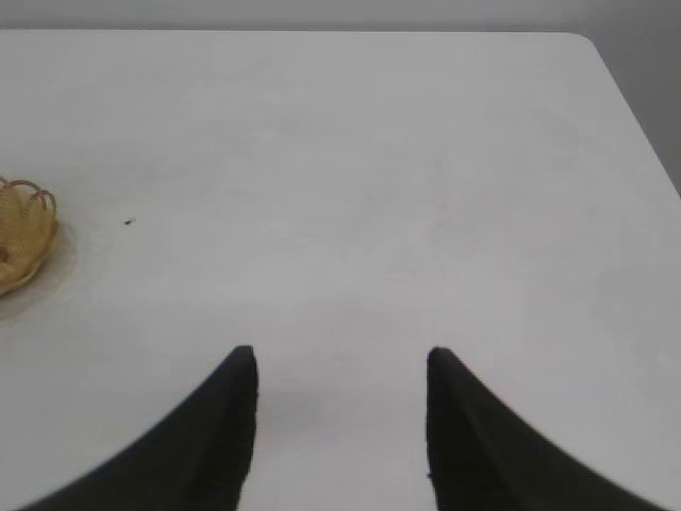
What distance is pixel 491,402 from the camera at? 10 centimetres.
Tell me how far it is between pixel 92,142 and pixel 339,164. 24 centimetres.
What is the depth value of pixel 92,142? 52 centimetres.
